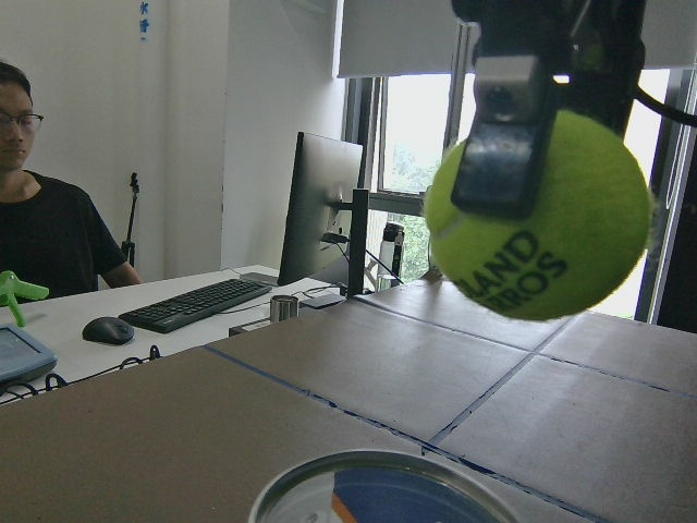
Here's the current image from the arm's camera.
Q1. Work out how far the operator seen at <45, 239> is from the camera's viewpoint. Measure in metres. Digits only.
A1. 1.370

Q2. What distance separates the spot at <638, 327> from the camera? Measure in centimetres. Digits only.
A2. 109.4

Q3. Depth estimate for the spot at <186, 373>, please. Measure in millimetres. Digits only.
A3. 692

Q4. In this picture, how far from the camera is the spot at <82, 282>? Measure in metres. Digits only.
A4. 1.453

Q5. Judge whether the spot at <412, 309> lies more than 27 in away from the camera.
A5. yes

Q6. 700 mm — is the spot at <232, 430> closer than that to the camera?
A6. yes

